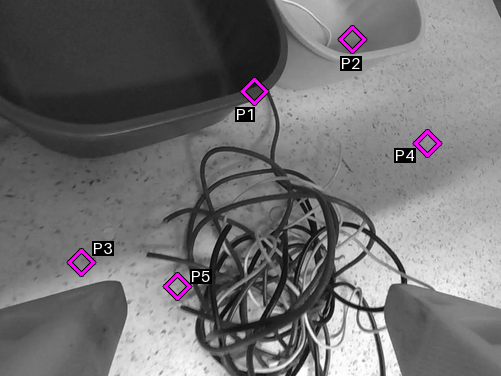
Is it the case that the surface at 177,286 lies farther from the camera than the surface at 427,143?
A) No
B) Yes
A)
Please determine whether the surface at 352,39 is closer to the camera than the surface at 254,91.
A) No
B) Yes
A)
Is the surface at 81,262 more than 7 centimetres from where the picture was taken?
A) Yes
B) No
A)
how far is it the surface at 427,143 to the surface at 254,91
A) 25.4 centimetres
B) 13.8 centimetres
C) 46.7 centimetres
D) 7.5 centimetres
A)
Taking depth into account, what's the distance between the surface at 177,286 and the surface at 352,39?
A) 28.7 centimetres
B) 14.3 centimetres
A)
